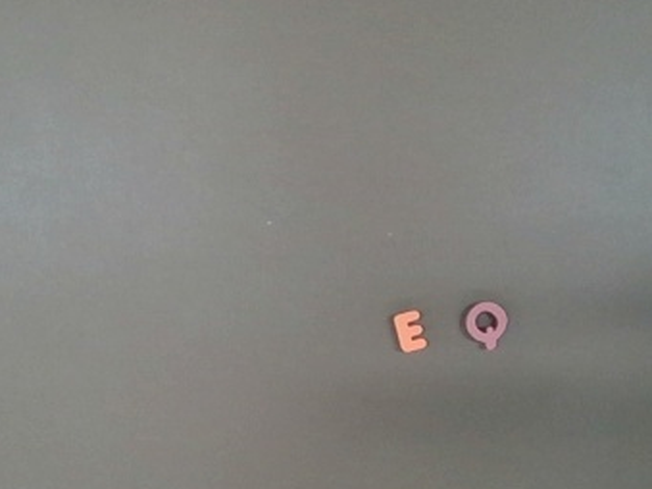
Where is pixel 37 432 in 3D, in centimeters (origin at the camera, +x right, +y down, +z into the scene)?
(-24.2, 15.7, 60.1)

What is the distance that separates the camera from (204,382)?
60.9 cm

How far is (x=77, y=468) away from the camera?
1.979 feet

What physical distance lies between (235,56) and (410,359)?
286mm

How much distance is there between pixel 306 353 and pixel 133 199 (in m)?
0.190

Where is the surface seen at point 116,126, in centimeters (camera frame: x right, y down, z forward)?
(-17.2, -9.7, 60.2)

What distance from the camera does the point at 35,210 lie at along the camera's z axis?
0.598 metres

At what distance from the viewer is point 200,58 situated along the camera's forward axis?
606mm

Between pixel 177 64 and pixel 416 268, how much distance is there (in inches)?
10.08

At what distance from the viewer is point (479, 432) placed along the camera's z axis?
0.625m

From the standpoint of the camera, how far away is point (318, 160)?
0.613 metres

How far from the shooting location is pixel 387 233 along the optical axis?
0.618 m

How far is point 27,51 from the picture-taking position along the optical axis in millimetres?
596

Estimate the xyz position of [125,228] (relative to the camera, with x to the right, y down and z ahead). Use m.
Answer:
(-0.165, -0.013, 0.603)

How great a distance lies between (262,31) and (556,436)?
0.412 m

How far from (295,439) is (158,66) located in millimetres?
327

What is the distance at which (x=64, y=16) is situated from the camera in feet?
1.961

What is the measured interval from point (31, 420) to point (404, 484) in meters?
0.316
